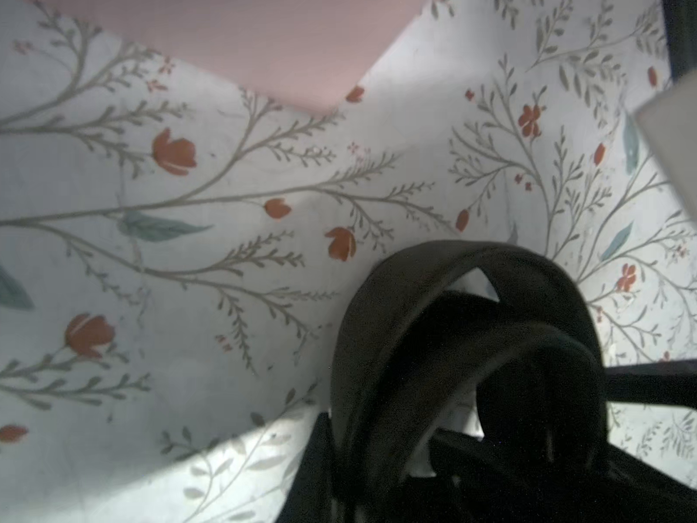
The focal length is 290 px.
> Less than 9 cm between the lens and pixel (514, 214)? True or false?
False
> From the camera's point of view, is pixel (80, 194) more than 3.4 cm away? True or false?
True
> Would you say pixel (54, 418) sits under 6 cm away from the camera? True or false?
False
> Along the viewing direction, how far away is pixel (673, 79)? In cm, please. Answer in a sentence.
The depth of pixel (673, 79) is 15.2 cm.
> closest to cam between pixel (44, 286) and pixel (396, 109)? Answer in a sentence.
Of the two, pixel (44, 286) and pixel (396, 109), the one nearest the camera is pixel (44, 286).
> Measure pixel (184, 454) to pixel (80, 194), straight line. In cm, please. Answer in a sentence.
Between pixel (184, 454) and pixel (80, 194), the distance is 7.9 cm.
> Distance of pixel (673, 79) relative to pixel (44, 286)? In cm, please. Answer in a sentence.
A string stretched from pixel (44, 286) to pixel (673, 79) would measure 27.7 cm.
